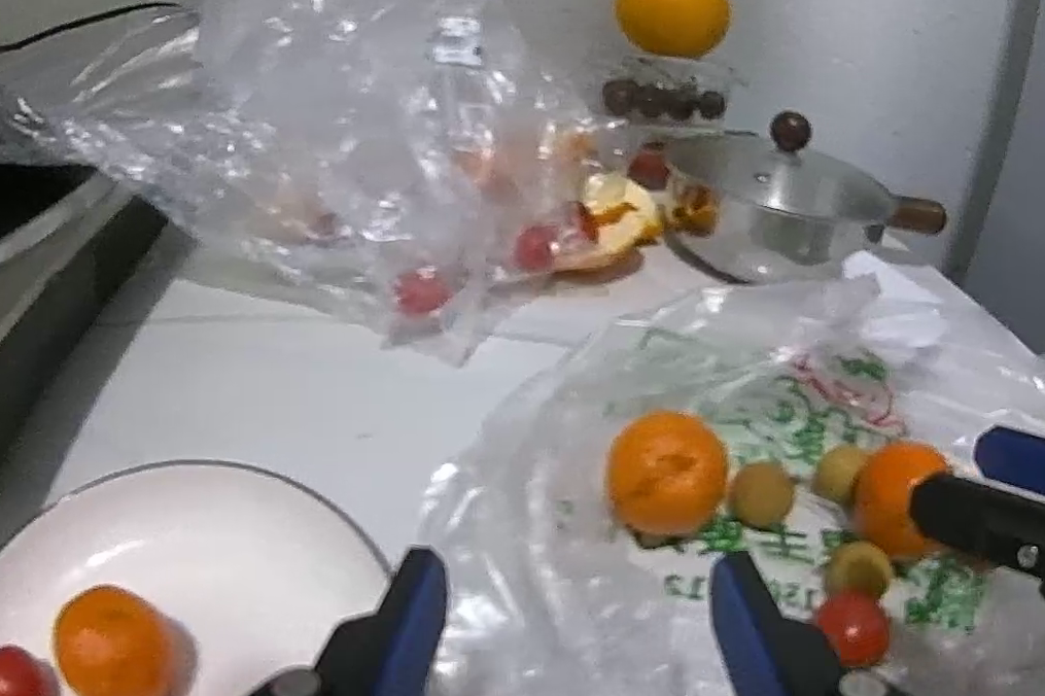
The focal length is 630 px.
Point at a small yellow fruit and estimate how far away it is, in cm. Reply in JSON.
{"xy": [763, 489], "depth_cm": 23.0}
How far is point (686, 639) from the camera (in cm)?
19.9
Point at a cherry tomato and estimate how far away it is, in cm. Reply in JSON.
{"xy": [855, 624], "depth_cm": 18.0}
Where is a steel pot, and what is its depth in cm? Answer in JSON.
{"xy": [758, 206], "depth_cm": 35.1}
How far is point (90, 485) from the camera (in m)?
0.183
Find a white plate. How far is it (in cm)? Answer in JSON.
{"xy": [231, 550], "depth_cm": 19.3}
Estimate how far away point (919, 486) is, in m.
0.146
